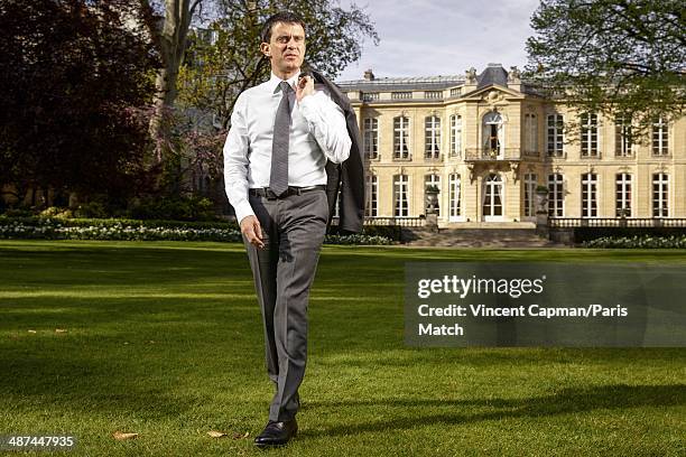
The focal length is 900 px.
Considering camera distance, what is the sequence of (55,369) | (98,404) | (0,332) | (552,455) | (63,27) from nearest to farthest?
(552,455)
(98,404)
(55,369)
(0,332)
(63,27)

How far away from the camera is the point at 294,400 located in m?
3.75

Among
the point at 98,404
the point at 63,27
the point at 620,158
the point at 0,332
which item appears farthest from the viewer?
the point at 620,158

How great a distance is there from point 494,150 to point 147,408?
4325 cm

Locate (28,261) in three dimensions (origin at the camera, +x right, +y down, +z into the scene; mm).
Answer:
(-5686, 598, 16344)

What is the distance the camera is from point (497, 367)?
228 inches

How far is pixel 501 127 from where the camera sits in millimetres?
46469

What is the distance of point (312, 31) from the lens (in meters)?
28.6

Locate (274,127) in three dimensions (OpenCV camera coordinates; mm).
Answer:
(-289, -426, 3793)

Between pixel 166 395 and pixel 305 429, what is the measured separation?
1063mm

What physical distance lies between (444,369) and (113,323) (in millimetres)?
3316

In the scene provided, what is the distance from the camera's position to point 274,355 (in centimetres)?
399

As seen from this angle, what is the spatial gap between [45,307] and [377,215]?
41.3m

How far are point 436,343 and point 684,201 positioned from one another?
42597 mm

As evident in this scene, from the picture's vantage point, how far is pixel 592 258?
22.5 m

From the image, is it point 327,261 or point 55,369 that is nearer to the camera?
point 55,369

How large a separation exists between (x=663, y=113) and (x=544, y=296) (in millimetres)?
19427

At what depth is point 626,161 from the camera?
46594 mm

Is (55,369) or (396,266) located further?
(396,266)

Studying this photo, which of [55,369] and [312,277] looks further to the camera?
[55,369]

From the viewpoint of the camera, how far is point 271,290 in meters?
3.91

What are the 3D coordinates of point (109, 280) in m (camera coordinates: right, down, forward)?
(-3.31, 0.74, 12.80)

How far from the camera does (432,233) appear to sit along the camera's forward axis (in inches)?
1485
